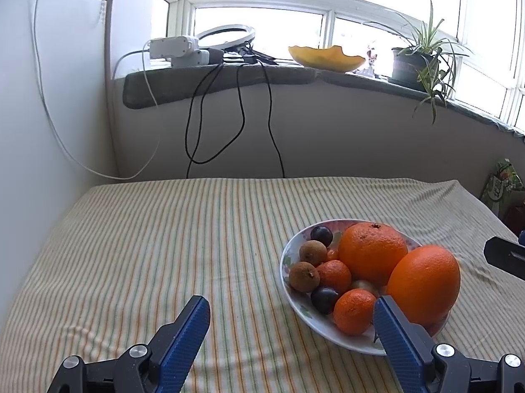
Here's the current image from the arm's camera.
[request] Seen from the camera, does the dark fruit near [323, 298] have to move closer or farther to get over to the yellow dish near [332, 59]?
A. closer B. farther
[reply] B.
[request] The yellow dish near [332, 59] is fixed. To meet it, should the brown fruit near [304, 280] go farther from the camera or closer to the camera? Select one of those two.
A. closer B. farther
[reply] B.
[request] Taking the dark fruit near [323, 298] as the starting point, is the yellow dish near [332, 59] up or down in the frame?
A. down B. up
[reply] B.
[request] Is the brown fruit near [304, 280] too wide for a parallel gripper with a 4 cm stroke?
A. No B. Yes
[reply] A.
[request] Which way in the image, up or down, should the robot move the brown fruit near [304, 280] to put it at the yellow dish near [332, 59]?
A. down B. up
[reply] B.
